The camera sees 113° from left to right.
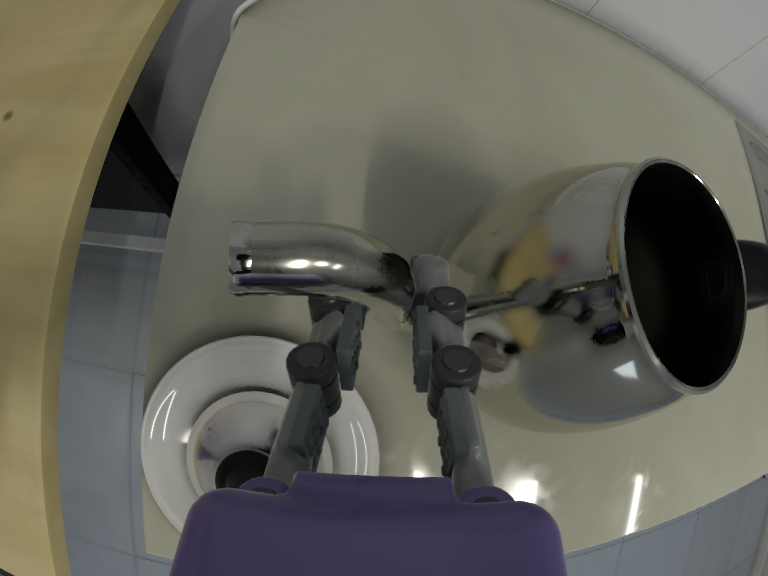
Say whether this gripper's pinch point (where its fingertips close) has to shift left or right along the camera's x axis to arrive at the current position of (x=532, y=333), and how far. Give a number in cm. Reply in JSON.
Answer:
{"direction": "right", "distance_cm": 5.2}

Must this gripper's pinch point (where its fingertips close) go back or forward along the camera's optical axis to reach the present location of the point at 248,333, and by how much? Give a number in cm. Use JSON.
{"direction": "forward", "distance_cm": 10.8}

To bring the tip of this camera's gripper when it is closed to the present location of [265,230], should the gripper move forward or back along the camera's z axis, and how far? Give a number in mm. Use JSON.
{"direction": "back", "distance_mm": 66}

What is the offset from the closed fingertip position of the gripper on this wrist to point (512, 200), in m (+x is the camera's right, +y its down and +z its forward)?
(0.054, -0.041, 0.028)

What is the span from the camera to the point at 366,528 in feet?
0.16

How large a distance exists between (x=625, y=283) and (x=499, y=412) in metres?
0.10

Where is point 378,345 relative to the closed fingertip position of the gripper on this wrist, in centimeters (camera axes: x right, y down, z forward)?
(-0.5, 3.4, 12.3)

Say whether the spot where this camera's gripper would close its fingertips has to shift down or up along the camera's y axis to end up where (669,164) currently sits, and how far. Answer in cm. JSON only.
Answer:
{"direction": "up", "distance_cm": 5.1}

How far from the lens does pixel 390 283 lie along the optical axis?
0.08m

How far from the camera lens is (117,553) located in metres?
0.82

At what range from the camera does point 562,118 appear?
1.069ft

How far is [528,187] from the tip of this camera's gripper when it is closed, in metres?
0.08

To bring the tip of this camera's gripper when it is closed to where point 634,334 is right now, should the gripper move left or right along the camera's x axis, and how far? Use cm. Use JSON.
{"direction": "right", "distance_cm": 7.5}

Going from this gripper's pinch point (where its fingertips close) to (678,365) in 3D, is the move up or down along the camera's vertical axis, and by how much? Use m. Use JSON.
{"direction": "down", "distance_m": 0.036}

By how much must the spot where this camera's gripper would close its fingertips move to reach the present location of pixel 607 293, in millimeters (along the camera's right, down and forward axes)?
(68, -2, -23)

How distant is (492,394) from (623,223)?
0.10m

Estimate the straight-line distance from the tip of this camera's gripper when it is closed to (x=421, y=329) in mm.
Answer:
28

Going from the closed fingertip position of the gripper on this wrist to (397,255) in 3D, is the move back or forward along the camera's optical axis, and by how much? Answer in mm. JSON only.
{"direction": "back", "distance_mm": 46}

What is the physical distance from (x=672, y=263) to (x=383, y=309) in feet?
0.60

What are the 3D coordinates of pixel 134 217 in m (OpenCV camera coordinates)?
(-0.775, -0.219, 1.024)
